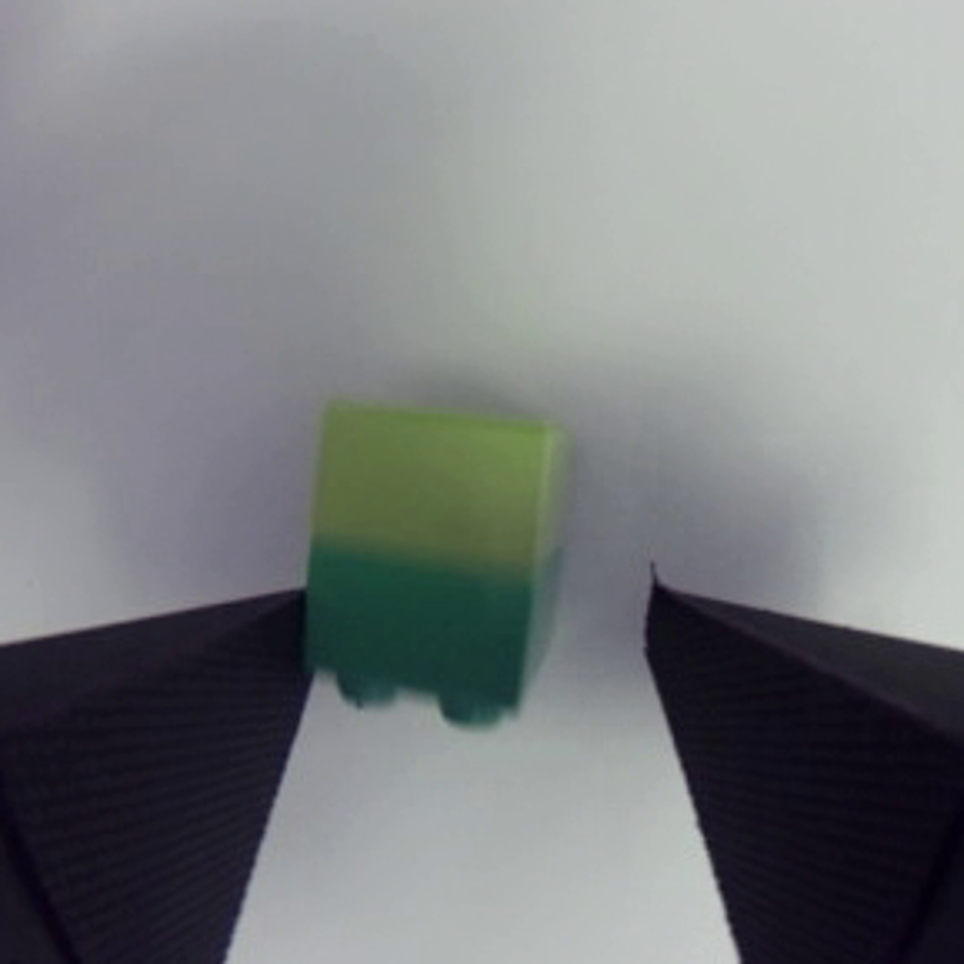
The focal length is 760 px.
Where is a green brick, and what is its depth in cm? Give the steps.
Position in the image: (431, 555)
Edges: (414, 693), (446, 411)
Span in pixels = sqrt((446 - 414)^2 + (693 - 411)^2) = 284 px
True span: about 4.0 cm
Depth = focal length * true span / span in pixels = 760 * 4.0 / 284 = 10.7 cm
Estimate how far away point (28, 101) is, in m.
0.171
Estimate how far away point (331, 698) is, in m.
0.134
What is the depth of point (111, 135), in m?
0.161
